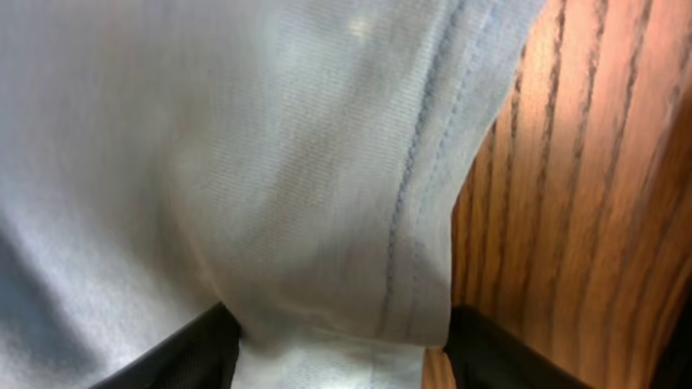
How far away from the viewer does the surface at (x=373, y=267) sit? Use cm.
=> 8.9 cm
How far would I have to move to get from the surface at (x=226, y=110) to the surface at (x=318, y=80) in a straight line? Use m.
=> 0.020 m
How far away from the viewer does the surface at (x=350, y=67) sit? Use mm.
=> 70 mm
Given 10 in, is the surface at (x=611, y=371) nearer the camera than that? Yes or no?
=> Yes
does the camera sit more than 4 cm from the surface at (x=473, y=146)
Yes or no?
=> Yes
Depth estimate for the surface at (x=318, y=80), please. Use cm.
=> 7.1 cm
